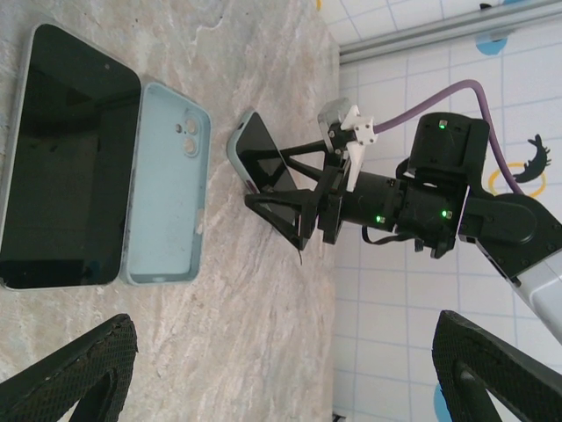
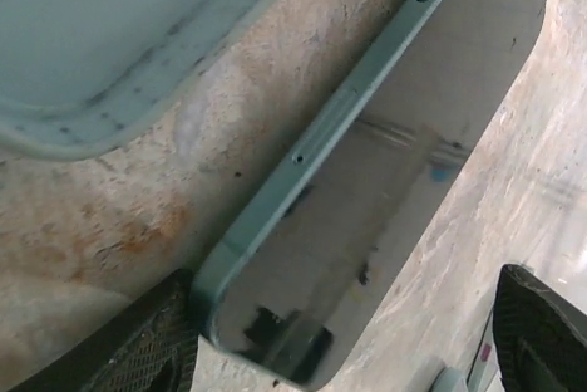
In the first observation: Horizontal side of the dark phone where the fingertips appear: right
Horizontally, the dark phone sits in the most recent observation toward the right.
